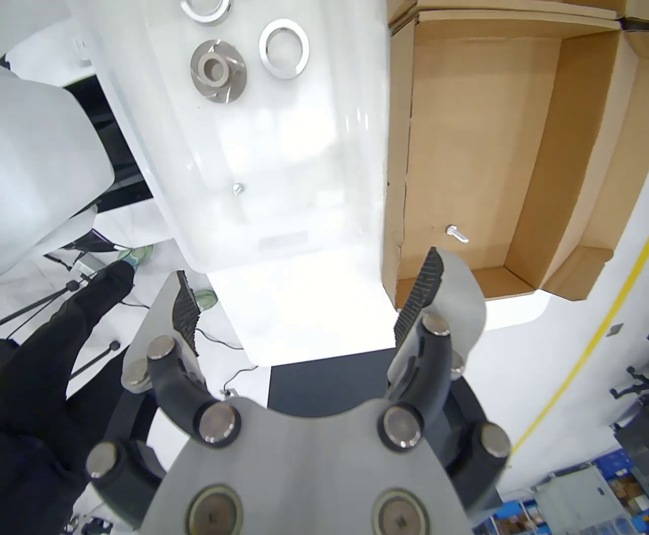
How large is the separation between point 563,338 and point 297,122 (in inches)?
99.66

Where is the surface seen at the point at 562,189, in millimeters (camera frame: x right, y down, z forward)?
(309, -83, 275)

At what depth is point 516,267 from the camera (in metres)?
0.363

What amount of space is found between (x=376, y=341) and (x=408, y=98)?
15.94 inches

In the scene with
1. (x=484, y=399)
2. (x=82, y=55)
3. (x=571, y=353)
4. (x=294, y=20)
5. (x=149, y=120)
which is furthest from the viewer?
(x=484, y=399)

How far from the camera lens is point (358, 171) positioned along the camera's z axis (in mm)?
306

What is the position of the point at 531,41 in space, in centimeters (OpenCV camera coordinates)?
(24.2, -23.8, 23.4)

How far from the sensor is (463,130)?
282 millimetres

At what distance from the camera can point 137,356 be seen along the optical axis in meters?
0.080

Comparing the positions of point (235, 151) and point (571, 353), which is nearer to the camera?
point (235, 151)

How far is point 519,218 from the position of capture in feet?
1.121

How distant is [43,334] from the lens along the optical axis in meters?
0.664

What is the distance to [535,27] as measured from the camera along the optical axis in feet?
0.655

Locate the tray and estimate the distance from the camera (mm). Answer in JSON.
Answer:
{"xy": [304, 152], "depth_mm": 292}

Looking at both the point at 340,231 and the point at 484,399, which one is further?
the point at 484,399

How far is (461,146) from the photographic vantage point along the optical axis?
0.291 metres

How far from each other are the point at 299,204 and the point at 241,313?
21.6cm

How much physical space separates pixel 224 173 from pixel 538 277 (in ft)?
1.498
